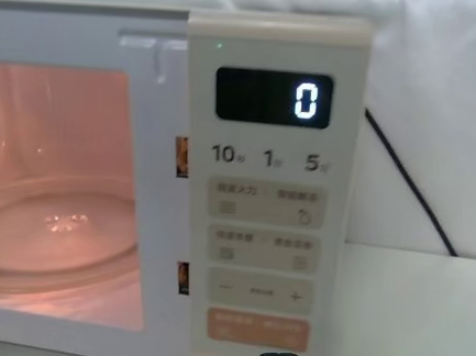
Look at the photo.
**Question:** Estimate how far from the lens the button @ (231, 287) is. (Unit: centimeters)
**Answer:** Looks like 24.4 cm.

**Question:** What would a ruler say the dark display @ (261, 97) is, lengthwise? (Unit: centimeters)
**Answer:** 5.2 cm end to end.

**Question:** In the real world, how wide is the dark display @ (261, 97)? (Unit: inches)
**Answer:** Approximately 0.9 in.

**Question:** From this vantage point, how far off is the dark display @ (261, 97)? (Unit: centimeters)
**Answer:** I'd say 19.8 cm.

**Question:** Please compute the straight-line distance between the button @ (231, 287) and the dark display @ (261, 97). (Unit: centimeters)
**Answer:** About 10.6 cm, straight-line.

